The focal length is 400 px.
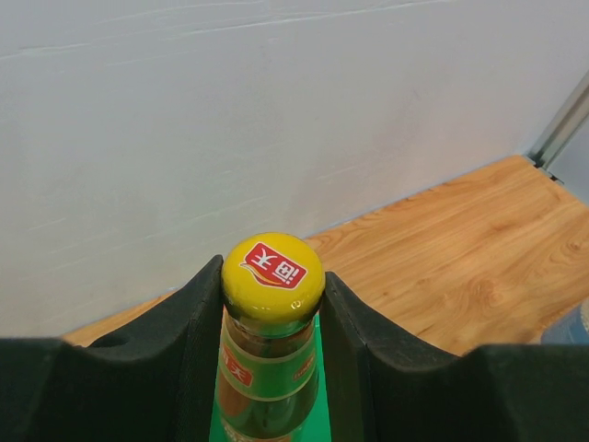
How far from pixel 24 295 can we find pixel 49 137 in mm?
132

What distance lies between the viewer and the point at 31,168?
0.706ft

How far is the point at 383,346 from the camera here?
0.261 feet

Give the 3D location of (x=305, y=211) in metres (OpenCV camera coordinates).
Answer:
(0.010, -0.010, 0.398)

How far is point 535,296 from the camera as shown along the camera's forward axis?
16.71 inches

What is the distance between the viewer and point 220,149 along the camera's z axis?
0.282 metres

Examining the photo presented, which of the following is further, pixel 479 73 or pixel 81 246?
pixel 479 73

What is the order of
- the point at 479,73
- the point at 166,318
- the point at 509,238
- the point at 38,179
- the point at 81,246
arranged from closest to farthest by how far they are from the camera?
the point at 166,318
the point at 38,179
the point at 81,246
the point at 479,73
the point at 509,238

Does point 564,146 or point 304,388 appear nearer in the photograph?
point 304,388

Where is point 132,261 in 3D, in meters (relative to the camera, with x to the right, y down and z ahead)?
(-0.129, 0.033, 0.312)

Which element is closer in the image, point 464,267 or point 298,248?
point 298,248

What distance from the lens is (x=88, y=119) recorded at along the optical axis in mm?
214

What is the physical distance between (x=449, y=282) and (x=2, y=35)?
412 millimetres

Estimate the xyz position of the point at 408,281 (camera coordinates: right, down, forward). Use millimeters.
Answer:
(117, 62, 414)

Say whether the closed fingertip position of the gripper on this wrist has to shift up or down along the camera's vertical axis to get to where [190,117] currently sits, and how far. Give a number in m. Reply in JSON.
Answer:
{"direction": "up", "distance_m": 0.085}

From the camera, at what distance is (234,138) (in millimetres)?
281

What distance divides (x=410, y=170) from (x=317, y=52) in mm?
231

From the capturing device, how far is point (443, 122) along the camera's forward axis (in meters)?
0.424

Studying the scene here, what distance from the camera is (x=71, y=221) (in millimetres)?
254

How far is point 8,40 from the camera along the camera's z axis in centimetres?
17.0

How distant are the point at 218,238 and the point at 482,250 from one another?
30.0cm

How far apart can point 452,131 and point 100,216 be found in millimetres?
370

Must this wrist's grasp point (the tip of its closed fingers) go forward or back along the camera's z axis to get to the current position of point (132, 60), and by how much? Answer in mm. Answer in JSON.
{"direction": "forward", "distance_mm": 57}

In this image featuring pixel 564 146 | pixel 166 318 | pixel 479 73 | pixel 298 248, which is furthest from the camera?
pixel 564 146

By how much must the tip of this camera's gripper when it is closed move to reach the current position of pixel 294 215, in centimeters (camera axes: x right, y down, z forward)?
(0.4, -2.5, 24.4)

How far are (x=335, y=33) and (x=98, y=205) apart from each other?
0.194m

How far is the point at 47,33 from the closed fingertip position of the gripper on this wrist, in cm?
15.3
